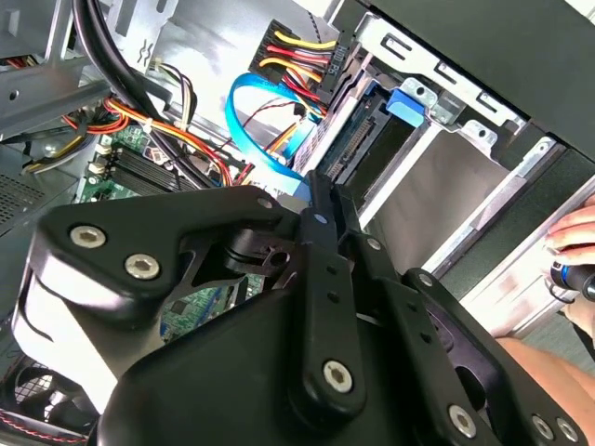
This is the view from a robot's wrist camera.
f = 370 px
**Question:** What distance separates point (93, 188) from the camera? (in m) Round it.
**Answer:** Approximately 0.35 m.

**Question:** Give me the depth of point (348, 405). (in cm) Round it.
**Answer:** Maybe 6 cm.

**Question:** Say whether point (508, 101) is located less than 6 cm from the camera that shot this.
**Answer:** no

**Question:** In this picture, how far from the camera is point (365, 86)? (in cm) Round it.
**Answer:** I'd say 17 cm.

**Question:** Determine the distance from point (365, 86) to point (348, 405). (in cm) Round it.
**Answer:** It comes to 15 cm.

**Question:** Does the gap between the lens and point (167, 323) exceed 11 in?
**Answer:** yes

